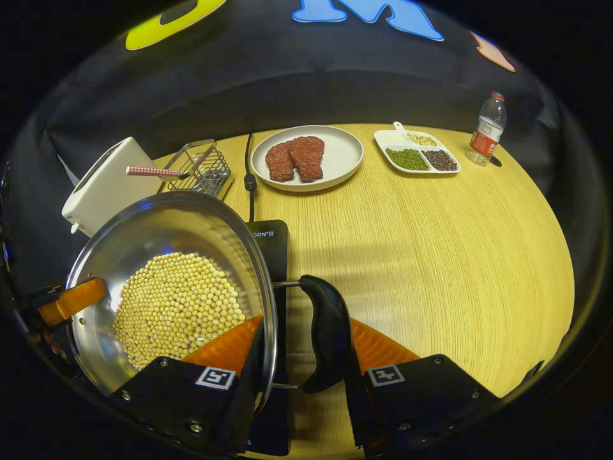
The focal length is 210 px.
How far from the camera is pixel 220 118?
40.7 centimetres

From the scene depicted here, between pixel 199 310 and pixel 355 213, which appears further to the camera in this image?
pixel 355 213

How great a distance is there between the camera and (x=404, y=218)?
10.84 inches

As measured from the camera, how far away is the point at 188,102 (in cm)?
33.9

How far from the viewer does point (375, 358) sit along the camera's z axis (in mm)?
79

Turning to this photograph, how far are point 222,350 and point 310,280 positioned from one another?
0.076 m

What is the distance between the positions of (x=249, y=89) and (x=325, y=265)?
44.2 centimetres

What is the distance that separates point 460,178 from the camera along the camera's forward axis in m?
0.307

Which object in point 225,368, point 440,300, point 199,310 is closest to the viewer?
point 225,368

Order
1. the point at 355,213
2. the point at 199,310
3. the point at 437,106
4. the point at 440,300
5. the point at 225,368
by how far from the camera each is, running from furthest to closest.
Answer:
the point at 437,106 > the point at 355,213 > the point at 440,300 > the point at 199,310 > the point at 225,368

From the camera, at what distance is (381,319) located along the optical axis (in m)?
0.202

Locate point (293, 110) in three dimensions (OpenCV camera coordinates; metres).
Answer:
(-0.027, -0.325, 0.414)

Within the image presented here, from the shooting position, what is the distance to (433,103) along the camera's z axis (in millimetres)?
352

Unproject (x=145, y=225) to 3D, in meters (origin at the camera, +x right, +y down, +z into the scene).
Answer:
(-0.176, -0.007, 0.175)

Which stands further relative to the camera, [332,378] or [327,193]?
[327,193]

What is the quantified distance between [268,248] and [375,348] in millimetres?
147

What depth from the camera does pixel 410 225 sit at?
0.880 feet

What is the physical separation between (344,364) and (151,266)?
9.02 inches

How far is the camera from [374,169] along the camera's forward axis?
342 millimetres

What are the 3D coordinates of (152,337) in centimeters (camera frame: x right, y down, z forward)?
(-14.6, 11.6, 12.8)

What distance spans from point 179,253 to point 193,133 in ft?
1.420

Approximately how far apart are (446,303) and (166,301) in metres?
0.321
